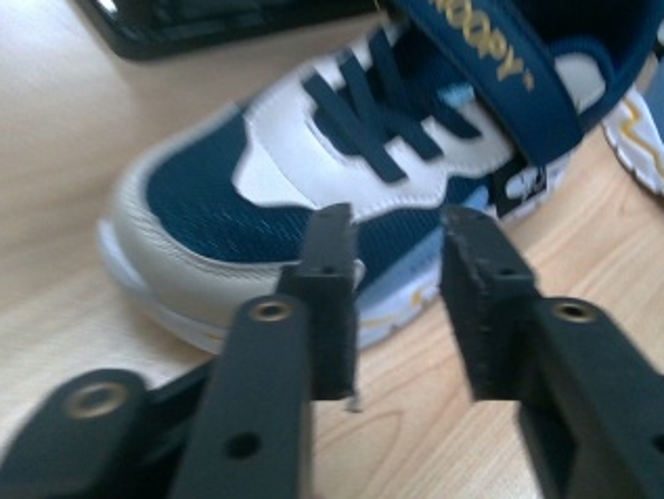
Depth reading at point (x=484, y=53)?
about 5.1 inches
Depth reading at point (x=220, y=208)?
about 4.9 inches
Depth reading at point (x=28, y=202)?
about 6.4 inches
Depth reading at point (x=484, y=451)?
about 6.2 inches
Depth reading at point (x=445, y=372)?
about 6.7 inches
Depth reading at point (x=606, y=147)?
about 10.7 inches
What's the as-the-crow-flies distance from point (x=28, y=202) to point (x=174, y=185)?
about 2.8 inches
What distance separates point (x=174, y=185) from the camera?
about 5.0 inches
